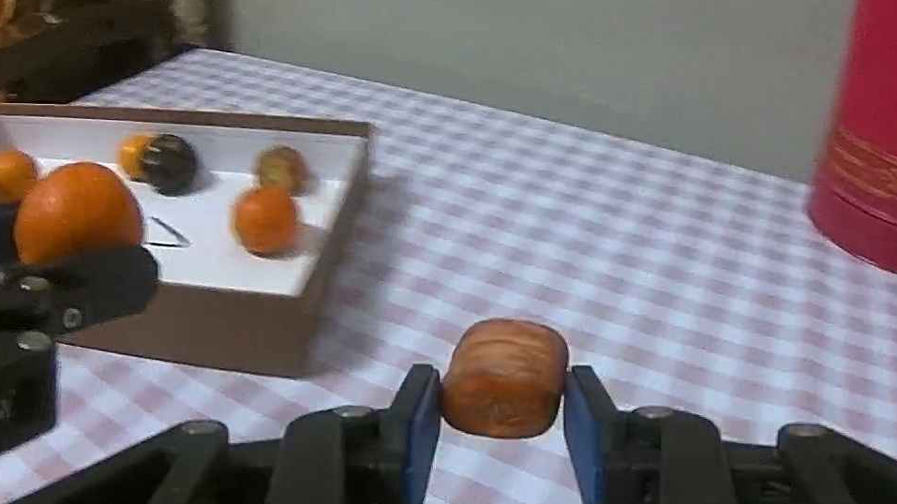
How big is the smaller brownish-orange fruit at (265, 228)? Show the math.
Real size ≈ 3.8 cm
Endpoints: (265, 186), (265, 255)
Size in pixels = 255 − 186 = 69 px
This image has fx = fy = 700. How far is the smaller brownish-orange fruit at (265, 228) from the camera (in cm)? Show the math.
Distance from the camera = focal length × real size ÷ size in pixels = 700 × 3.8 ÷ 69 = 38.6 cm
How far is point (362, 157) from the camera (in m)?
0.419
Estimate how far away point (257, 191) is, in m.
0.378
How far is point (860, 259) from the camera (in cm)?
43.9
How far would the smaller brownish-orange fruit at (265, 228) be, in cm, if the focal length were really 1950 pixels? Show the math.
Distance from the camera = focal length × real size ÷ size in pixels = 1950 × 3.8 ÷ 69 = 107.4 cm
